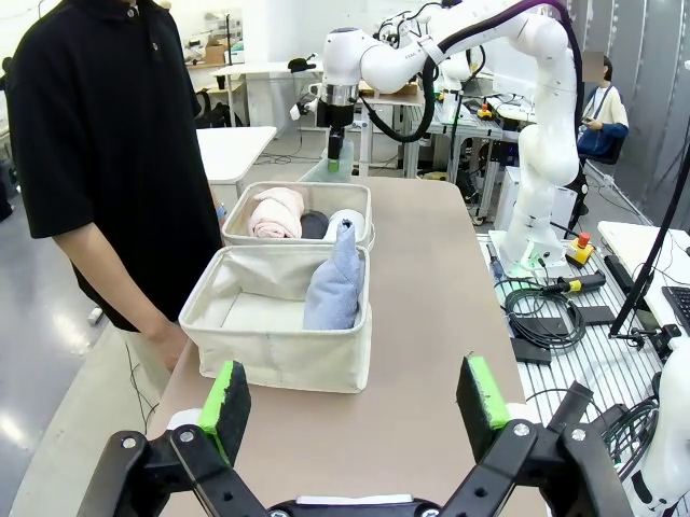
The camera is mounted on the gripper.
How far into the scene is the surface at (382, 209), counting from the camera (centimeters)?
105.8cm.
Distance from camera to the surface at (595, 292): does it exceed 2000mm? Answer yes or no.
No.
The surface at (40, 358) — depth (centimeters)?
164.5cm.
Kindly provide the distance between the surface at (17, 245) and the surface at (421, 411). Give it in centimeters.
349.8cm.
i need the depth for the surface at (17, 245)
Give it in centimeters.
249.4cm.
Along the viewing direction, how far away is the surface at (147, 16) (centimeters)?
51.4cm.
